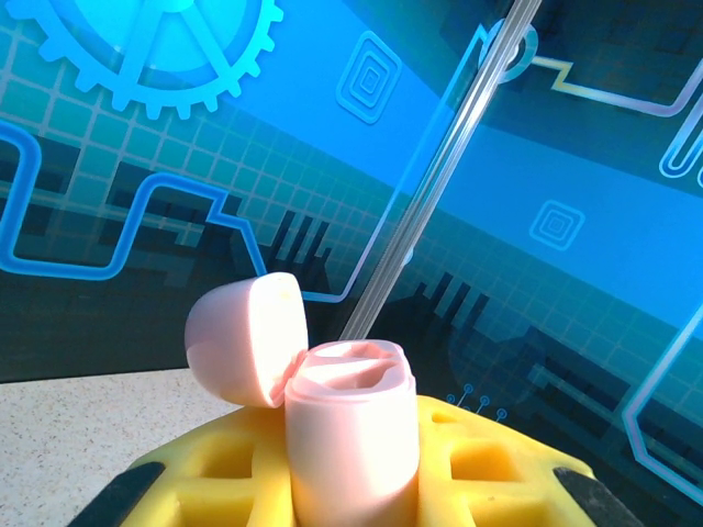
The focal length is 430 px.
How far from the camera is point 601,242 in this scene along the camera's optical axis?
71.4cm

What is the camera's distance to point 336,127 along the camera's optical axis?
2.218 feet

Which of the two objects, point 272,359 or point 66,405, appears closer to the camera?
point 272,359

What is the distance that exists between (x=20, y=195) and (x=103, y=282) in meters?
0.139

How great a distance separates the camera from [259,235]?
2.195 feet

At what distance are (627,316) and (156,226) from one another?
2.351 ft

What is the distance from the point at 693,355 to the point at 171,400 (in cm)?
76.2

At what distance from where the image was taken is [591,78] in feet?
2.463

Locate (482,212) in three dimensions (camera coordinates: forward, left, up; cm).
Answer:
(84.2, -25.9, 9.9)

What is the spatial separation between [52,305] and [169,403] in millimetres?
200

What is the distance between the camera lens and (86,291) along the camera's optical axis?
20.32 inches

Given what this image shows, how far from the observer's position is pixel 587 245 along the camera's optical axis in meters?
0.725

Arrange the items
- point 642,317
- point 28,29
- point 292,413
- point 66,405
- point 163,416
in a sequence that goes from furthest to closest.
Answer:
1. point 642,317
2. point 163,416
3. point 66,405
4. point 28,29
5. point 292,413

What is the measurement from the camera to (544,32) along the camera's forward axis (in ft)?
2.657

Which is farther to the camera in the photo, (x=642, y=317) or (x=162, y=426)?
(x=642, y=317)

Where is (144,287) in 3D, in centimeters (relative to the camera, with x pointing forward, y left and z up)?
(56.9, 27.7, -3.2)

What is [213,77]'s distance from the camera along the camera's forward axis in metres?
0.506
